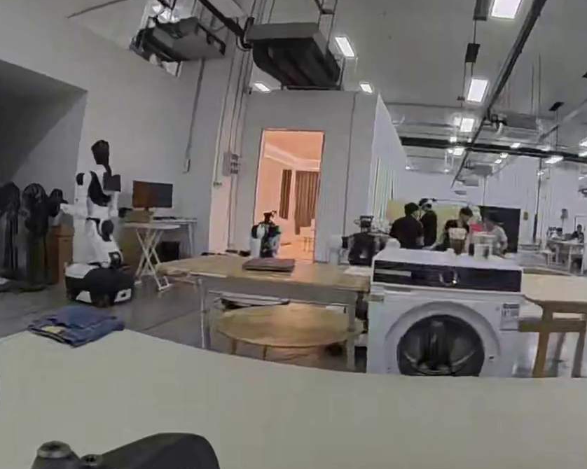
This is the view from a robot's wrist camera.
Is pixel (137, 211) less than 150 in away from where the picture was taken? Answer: No.
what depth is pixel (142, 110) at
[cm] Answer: 568.1 cm.
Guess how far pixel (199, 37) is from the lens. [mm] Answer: 5413 mm.
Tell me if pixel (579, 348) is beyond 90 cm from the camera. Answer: Yes.
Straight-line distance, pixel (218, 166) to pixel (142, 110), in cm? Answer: 152.9 cm.
